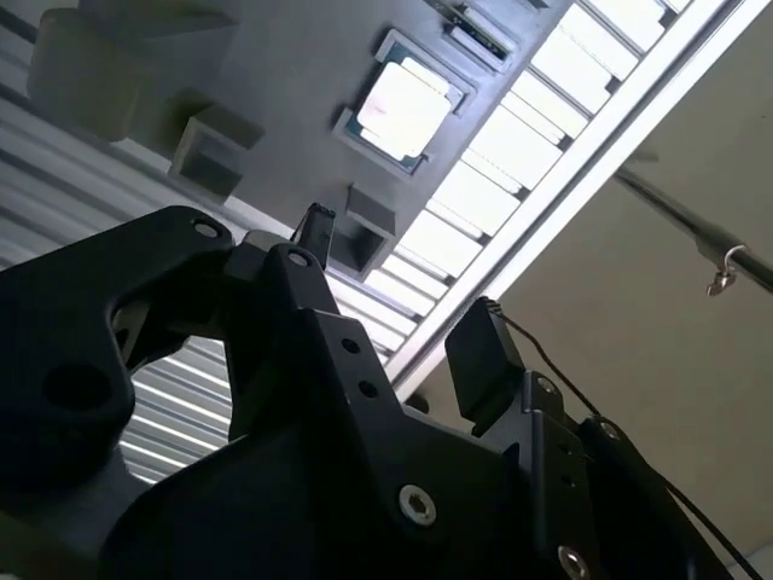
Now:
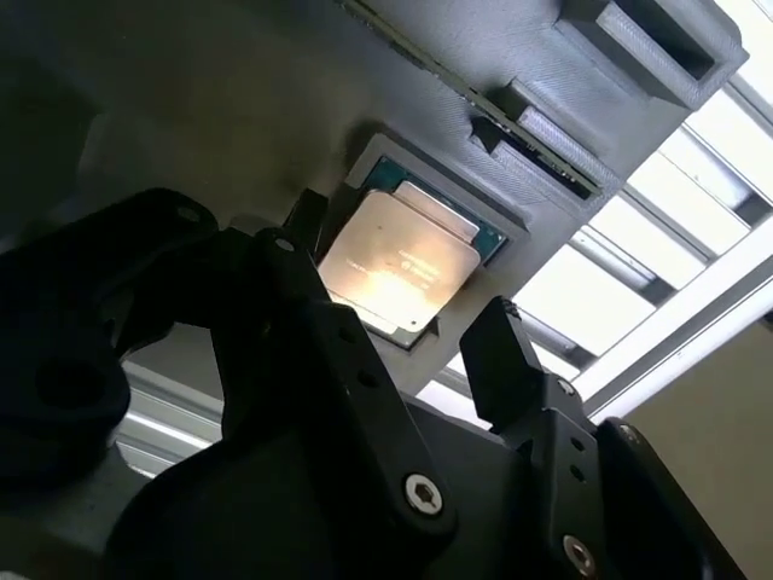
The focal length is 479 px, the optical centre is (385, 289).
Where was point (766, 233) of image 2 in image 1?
[621, 98]
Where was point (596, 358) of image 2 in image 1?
[529, 192]
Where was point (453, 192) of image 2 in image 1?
[434, 64]
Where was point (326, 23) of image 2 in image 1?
out of view
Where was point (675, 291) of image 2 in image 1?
[572, 141]
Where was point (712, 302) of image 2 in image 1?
[596, 148]
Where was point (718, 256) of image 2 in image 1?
[594, 115]
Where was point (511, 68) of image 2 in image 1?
out of view
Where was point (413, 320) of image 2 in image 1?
[413, 150]
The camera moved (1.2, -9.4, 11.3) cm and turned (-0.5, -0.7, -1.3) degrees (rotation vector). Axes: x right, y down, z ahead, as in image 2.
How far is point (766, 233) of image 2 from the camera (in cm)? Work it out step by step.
In image 1: (621, 98)
Lens distortion: small
Without the rotation = (621, 98) rotated by (0.5, 0.7, 1.3) degrees = (634, 97)
Parallax in y = 97 - 233 = -136 px
Pixels from centre = 97 - 289 = -192 px
Depth = (focal length × move down - pixels from centre × move ahead) / parallax = (479 × (-9.4) - (-192) × 11.3) / (-136) = (-4502.6 - (-2169.6)) / (-136) = -2333 / (-136) = 17.2 cm
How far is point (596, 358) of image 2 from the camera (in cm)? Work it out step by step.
In image 1: (529, 192)
Lens distortion: small
Without the rotation = (529, 192) rotated by (0.5, 0.7, 1.3) degrees = (538, 191)
Parallax in y = 191 - 358 = -167 px
Pixels from centre = 191 - 289 = -98 px
Depth = (focal length × move down - pixels from centre × move ahead) / parallax = (479 × (-9.4) - (-98) × 11.3) / (-167) = (-4502.6 - (-1107.4)) / (-167) = -3395.2 / (-167) = 20.3 cm
